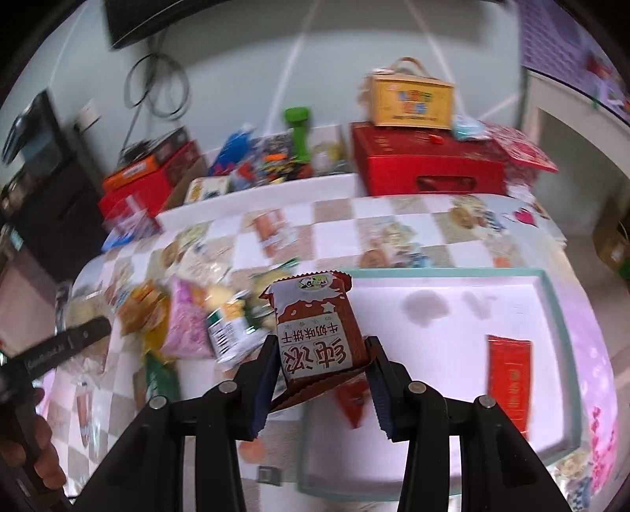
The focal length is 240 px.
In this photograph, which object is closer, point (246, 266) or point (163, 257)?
point (246, 266)

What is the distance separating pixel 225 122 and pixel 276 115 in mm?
150

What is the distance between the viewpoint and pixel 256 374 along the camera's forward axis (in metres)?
0.084

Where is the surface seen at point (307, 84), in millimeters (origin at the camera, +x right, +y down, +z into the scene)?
(-31, -496, 478)

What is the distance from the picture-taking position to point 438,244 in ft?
1.013

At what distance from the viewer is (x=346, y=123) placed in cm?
56.5

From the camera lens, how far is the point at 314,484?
0.532ft

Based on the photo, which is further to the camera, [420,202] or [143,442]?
[420,202]

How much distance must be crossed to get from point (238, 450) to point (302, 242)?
0.913ft

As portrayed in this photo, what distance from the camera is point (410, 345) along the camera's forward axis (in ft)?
0.756

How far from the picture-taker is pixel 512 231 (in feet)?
0.966

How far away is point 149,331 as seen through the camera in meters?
0.232

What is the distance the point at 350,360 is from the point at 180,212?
0.460 meters

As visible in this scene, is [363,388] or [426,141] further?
[426,141]

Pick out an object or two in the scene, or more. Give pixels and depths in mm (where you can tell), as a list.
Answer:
- brown-and-white biscuit packet [315,324]: 111 mm
- red flat packet [508,378]: 171 mm
- red box [424,166]: 409 mm
- yellow carry box [408,97]: 419 mm
- white tray [546,287]
- red crinkled packet [353,401]: 171 mm

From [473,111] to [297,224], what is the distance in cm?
65.9

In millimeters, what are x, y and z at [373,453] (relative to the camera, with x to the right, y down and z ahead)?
(49, 159, 173)

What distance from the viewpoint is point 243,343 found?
23.2cm
